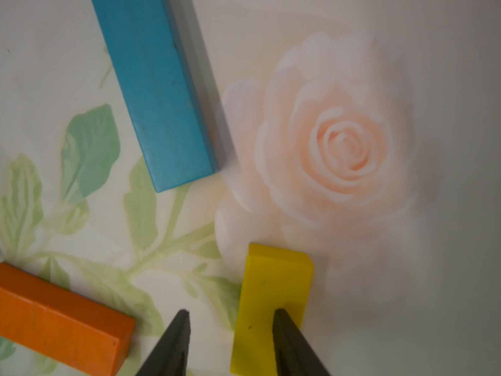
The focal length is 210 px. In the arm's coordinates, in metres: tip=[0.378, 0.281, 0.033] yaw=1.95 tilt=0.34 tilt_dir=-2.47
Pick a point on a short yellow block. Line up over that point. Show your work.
Short yellow block: at (275, 280)
Going straight down, the gripper lands at: (234, 306)
Gap right in the image: about 0.018 m
Gap up in the image: about 0.013 m
Image right, in the arm's axes = (cos(yaw), sin(yaw)) = (cos(1.95), sin(1.95)) = (-0.370, 0.929)
Image up, in the arm's axes = (-sin(yaw), cos(yaw)) = (-0.929, -0.370)
Move = gap right * image right + gap up * image up = 0.018 * (-0.370, 0.929) + 0.013 * (-0.929, -0.370) = (-0.019, 0.012) m
Goal = tip + move = (0.378, 0.281) + (-0.019, 0.012) = (0.359, 0.293) m
Distance to move = sqrt((-0.019)^2 + 0.012^2) = 0.022 m
Lined up before the move (within 0.02 m)? 0.022 >= 0.02, so no
